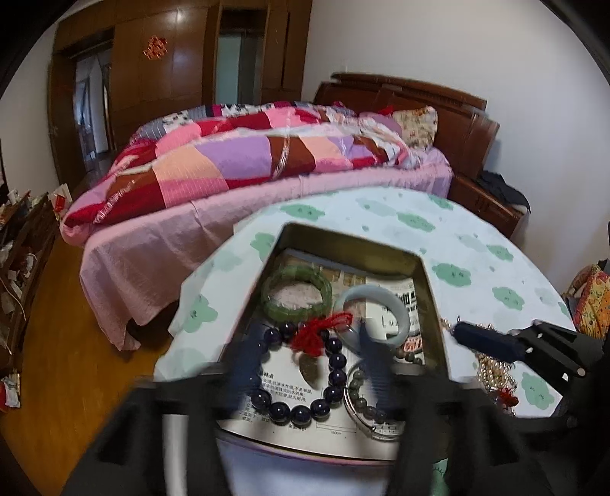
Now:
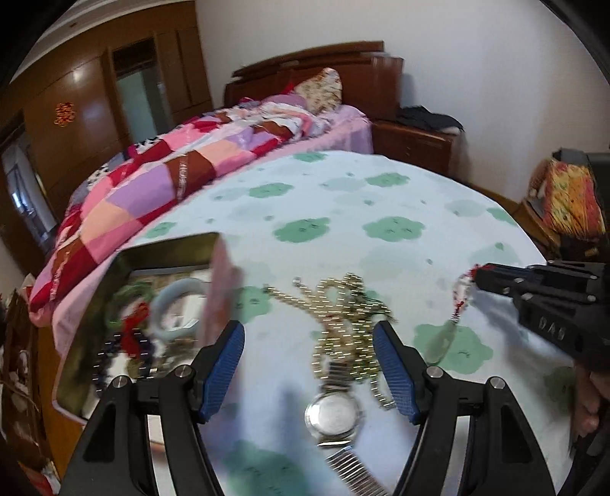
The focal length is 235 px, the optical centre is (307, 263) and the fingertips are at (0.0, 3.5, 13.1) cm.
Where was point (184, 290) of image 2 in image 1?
[364, 296]
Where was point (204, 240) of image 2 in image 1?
[392, 253]
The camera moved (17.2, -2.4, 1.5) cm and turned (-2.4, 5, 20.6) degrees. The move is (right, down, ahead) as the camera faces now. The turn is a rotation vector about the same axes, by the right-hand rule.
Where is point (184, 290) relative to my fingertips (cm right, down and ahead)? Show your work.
Match in image 1: (364, 296)
Lens distortion: too large to triangulate
Depth by eye ≈ 21.8 cm
Right of the camera ≈ -12.7 cm
Down from the camera ≈ 2.8 cm
Offset = (right, down, depth) - fingertips = (-12.7, 2.8, 21.8) - (0.0, 3.5, 13.1) = (-12.7, -0.7, 8.7) cm
Between the fingers? no
